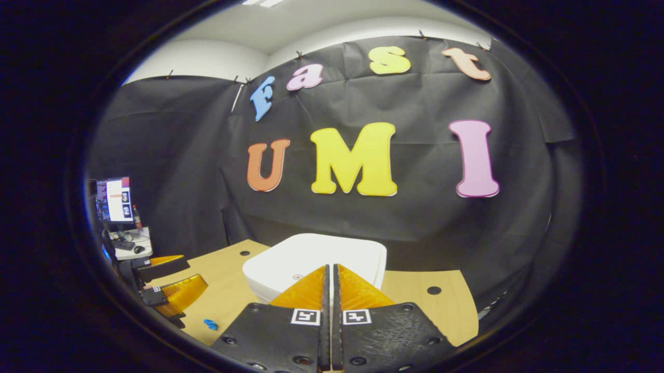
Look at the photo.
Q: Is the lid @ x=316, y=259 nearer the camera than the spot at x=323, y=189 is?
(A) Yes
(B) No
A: (A) Yes
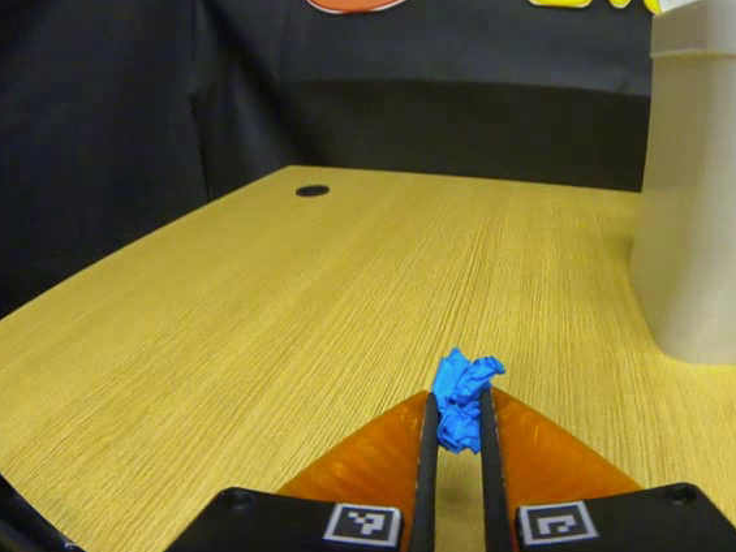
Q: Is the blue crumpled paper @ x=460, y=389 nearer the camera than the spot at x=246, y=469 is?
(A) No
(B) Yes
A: (B) Yes
